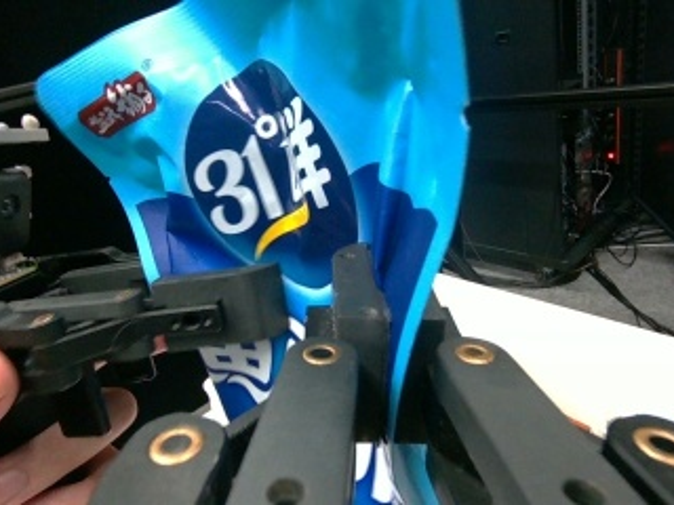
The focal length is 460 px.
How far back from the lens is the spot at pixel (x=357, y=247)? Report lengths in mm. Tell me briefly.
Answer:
Approximately 113 mm.
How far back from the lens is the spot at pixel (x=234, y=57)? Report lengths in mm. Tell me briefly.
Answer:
Approximately 147 mm.
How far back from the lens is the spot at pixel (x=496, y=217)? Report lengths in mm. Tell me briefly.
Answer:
Approximately 1665 mm.
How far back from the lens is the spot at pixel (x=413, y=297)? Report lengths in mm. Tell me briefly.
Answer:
Approximately 75 mm.
